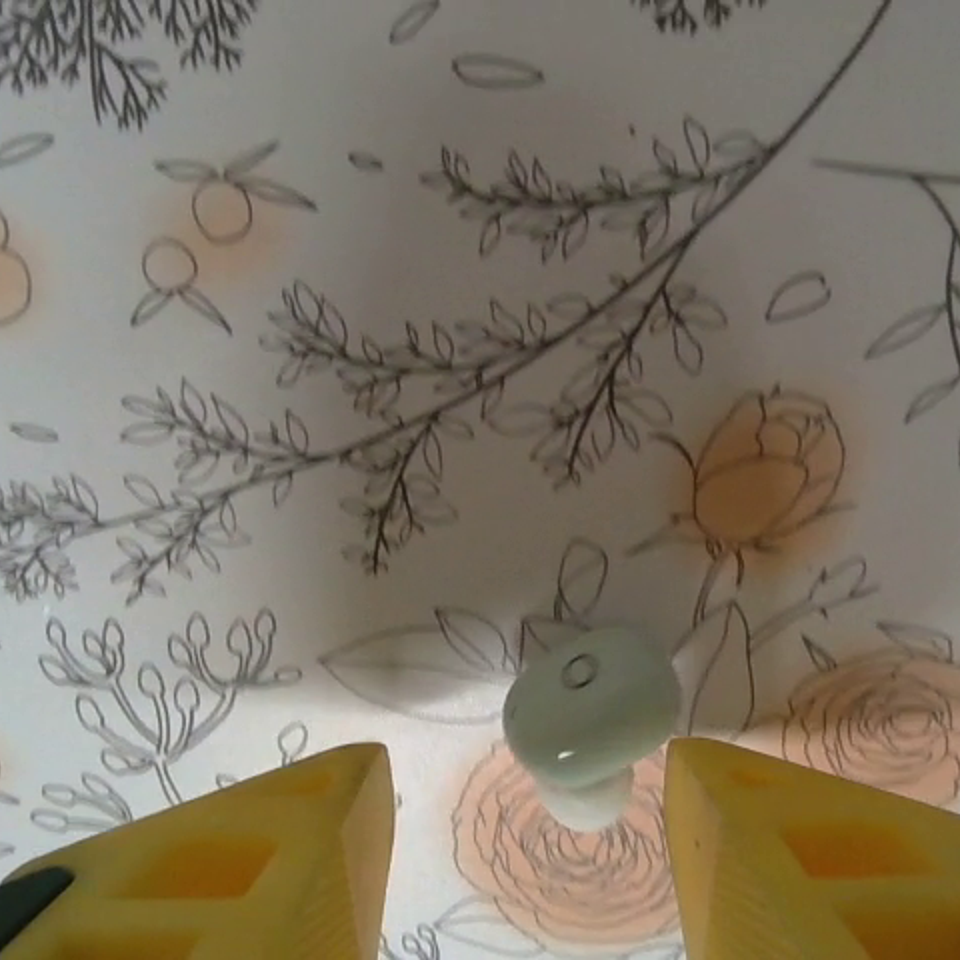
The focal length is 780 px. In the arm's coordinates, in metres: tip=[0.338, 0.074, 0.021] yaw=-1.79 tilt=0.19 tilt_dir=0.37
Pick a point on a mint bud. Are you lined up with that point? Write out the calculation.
Mint bud: at (593, 731)
Where the gripper would land: (529, 776)
Offset right in the image ≈ 0.007 m
Offset up in the image ≈ 0.008 m
Image right, in the arm's axes = (cos(yaw), sin(yaw)) = (cos(-1.79), sin(-1.79)) = (-0.217, -0.976)
Image up, in the arm's axes = (-sin(yaw), cos(yaw)) = (0.976, -0.217)
Move = offset right × image right + offset up × image up = 0.007 × (-0.217, -0.976) + 0.008 × (0.976, -0.217) = (0.006, -0.009) m
Goal = tip + move = (0.338, 0.074) + (0.006, -0.009) = (0.344, 0.065) m
Length of the move = √(0.006² + (-0.009)²) = 0.011 m
Lined up (within 0.02 m)? 0.011 < 0.02, so yes
